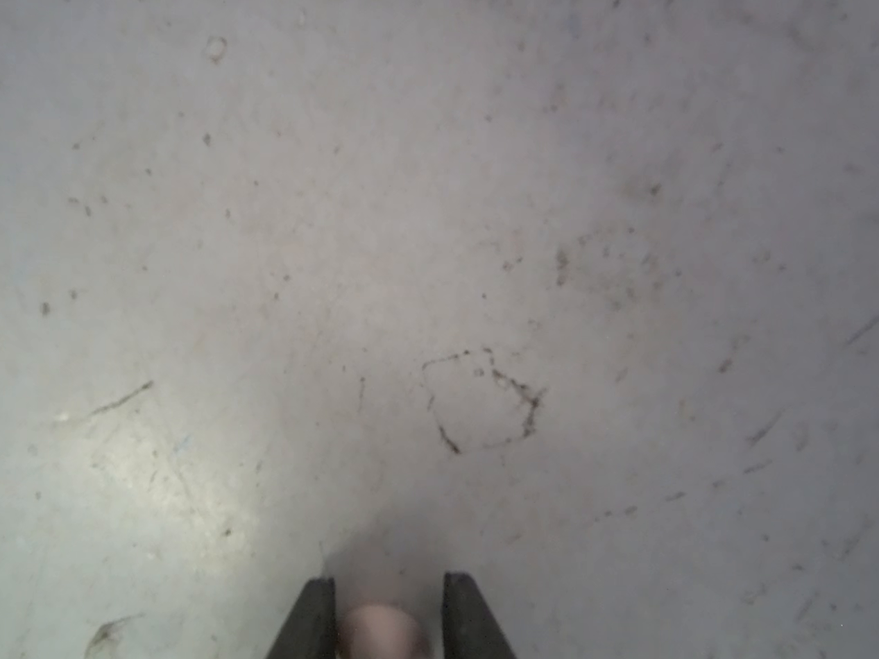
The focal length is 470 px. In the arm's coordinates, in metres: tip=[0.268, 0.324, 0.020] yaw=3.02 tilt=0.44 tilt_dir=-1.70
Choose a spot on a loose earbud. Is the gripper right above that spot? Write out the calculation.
Loose earbud: pixel (377, 640)
Where the gripper would land: (388, 595)
Gap right in the picture ≈ -0.002 m
Gap up in the picture ≈ -0.007 m
Picture right, in the arm's axes = (cos(yaw), sin(yaw)) = (cos(3.02), sin(3.02)) = (-0.993, 0.121)
Picture up, in the arm's axes = (-sin(yaw), cos(yaw)) = (-0.121, -0.993)
Move = gap right × picture right + gap up × picture up = -0.002 × (-0.993, 0.121) + (-0.007) × (-0.121, -0.993) = (0.003, 0.007) m
New position = tip + move = (0.268, 0.324) + (0.003, 0.007) = (0.271, 0.331) m
Distance to move = √(0.003² + 0.007²) = 0.008 m
Lined up (within 0.02 m)? 0.008 < 0.02, so yes
